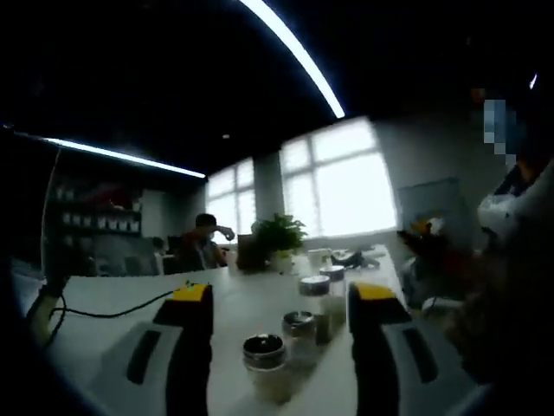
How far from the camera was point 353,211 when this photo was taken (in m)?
2.502

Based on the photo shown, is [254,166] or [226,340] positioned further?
[254,166]

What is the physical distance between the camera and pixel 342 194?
262.3 centimetres

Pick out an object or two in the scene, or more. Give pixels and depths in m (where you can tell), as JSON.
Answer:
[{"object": "black cable", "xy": [105, 315]}, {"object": "seated person", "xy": [206, 244]}, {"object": "potted plant", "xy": [279, 238], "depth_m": 1.144}]

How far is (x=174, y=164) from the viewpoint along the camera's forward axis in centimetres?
376.1

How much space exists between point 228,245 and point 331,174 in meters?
2.742

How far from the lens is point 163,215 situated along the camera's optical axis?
4.587 meters

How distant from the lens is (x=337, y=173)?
270.2cm

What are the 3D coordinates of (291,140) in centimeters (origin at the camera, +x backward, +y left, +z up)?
(-325.1, -17.3, 123.0)

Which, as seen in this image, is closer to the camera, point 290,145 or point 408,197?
point 408,197

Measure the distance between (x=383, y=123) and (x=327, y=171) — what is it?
1237 mm

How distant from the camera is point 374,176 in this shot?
2370 mm

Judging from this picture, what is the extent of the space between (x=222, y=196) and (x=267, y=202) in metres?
1.439

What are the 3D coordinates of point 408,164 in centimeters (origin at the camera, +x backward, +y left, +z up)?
(-209.0, -180.5, 60.3)

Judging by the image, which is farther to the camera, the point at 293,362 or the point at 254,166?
the point at 254,166

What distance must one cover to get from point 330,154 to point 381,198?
42.74 inches

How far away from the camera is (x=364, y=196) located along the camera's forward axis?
2427 millimetres

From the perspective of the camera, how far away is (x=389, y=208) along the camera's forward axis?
220.3 centimetres
